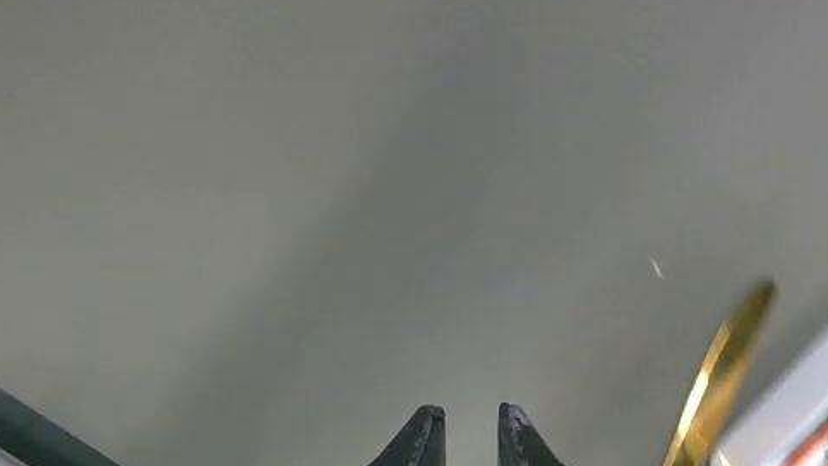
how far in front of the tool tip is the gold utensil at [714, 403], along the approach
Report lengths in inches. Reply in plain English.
It's 4 in.
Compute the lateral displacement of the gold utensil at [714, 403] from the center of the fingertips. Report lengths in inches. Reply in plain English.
5 in right to line up with the gold utensil at [714, 403].
